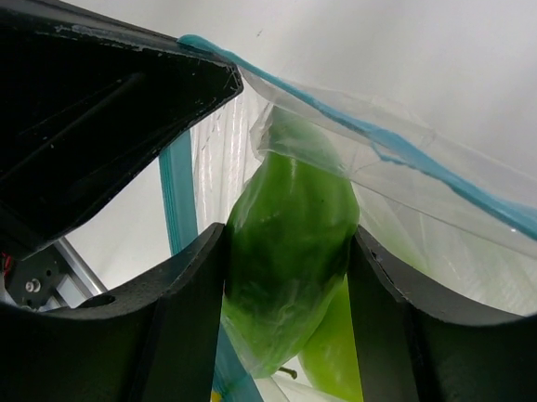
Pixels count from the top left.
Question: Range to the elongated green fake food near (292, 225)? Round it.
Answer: approximately 12 centimeters

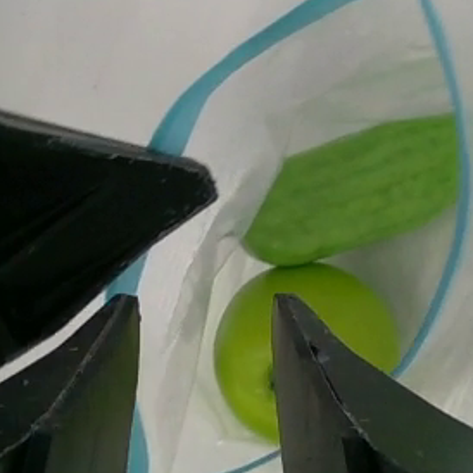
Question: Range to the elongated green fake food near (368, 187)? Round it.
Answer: approximately 29 centimeters

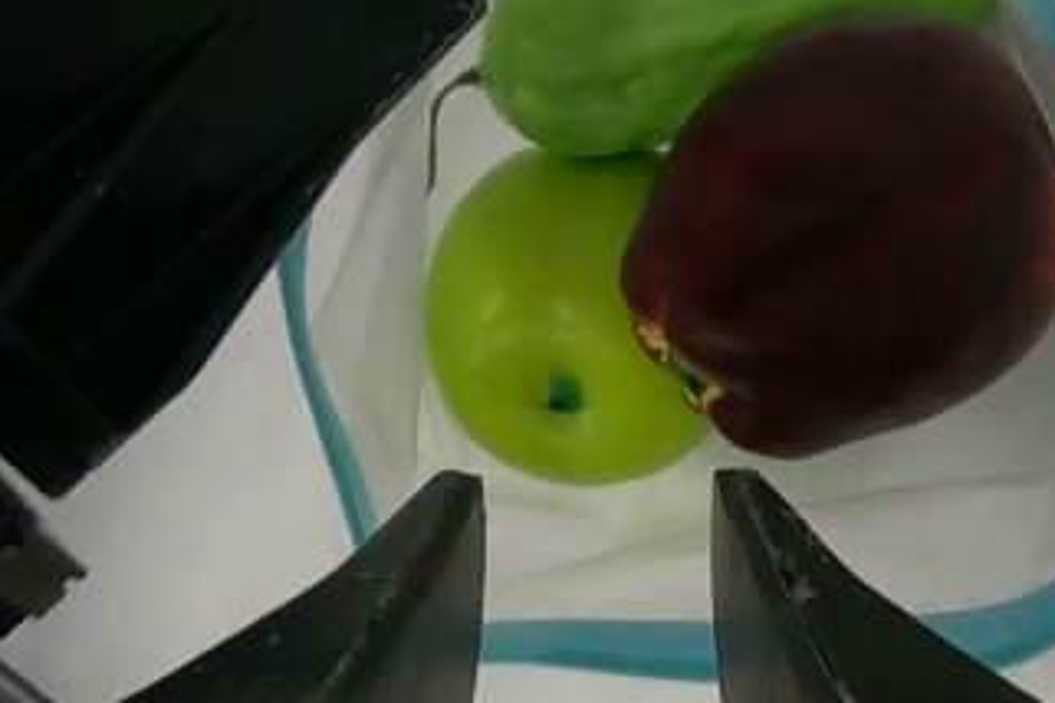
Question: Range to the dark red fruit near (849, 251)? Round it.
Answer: approximately 21 centimeters

